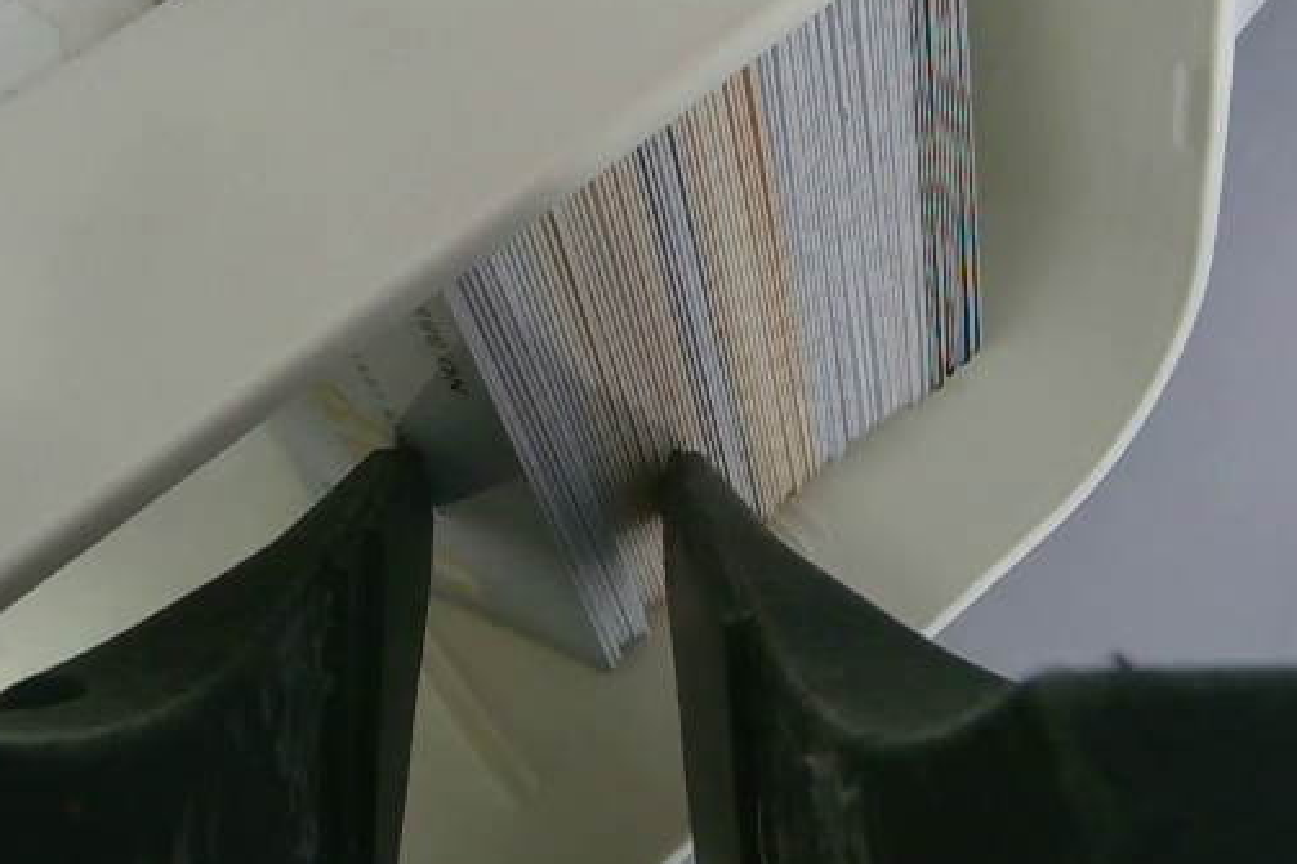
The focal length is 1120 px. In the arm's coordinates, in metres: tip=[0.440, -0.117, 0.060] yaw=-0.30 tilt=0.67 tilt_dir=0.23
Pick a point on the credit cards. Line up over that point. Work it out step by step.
Credit cards: pixel (774, 305)
Where the gripper would land: (542, 465)
Offset right in the picture ≈ 0.025 m
Offset up in the picture ≈ 0.023 m
Picture right, in the arm's axes = (cos(yaw), sin(yaw)) = (cos(-0.30), sin(-0.30)) = (0.955, -0.296)
Picture up, in the arm's axes = (-sin(yaw), cos(yaw)) = (0.296, 0.955)
Move = offset right × picture right + offset up × picture up = 0.025 × (0.955, -0.296) + 0.023 × (0.296, 0.955) = (0.031, 0.015) m
Goal = tip + move = (0.440, -0.117) + (0.031, 0.015) = (0.471, -0.102) m
Distance to move = √(0.031² + 0.015²) = 0.034 m
Lined up to begin with (within 0.02 m)? 0.034 ≥ 0.02, so no
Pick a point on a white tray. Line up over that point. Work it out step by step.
White tray: pixel (259, 163)
Where the gripper would land: (542, 465)
Offset right in the picture ≈ -0.034 m
Offset up in the picture ≈ 0.055 m
Picture right, in the arm's axes = (cos(yaw), sin(yaw)) = (cos(-0.30), sin(-0.30)) = (0.955, -0.296)
Picture up, in the arm's axes = (-sin(yaw), cos(yaw)) = (0.296, 0.955)
Move = offset right × picture right + offset up × picture up = -0.034 × (0.955, -0.296) + 0.055 × (0.296, 0.955) = (-0.016, 0.063) m
Goal = tip + move = (0.440, -0.117) + (-0.016, 0.063) = (0.424, -0.054) m
Distance to move = √((-0.016)² + 0.063²) = 0.065 m
Lined up to begin with (within 0.02 m)? 0.065 ≥ 0.02, so no
